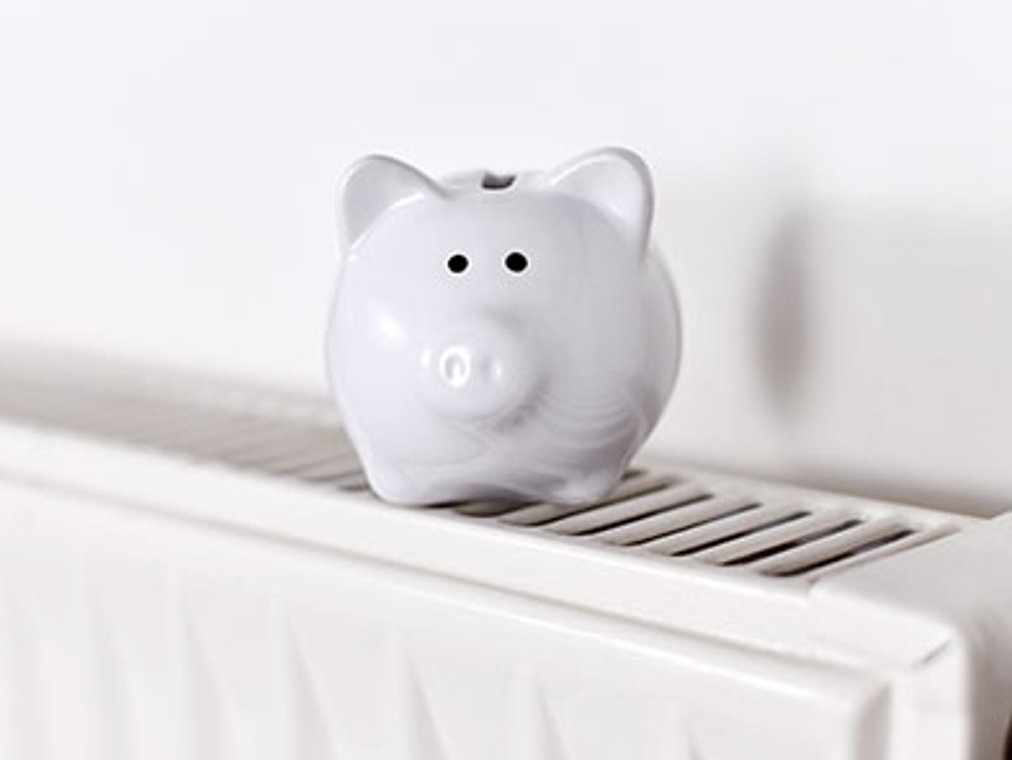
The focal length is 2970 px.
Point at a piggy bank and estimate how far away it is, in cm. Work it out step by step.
Location: (500, 328)
Edges: (372, 485), (639, 161)
Size in the image = sqrt((639 - 372)**2 + (485 - 161)**2) = 420 px
True size ~ 10.1 cm
Distance = focal length * true size / size in the image = 2970 * 10.1 / 420 = 71.4 cm
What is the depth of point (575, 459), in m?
0.724
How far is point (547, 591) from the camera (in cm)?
69.1
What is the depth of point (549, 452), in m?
0.719
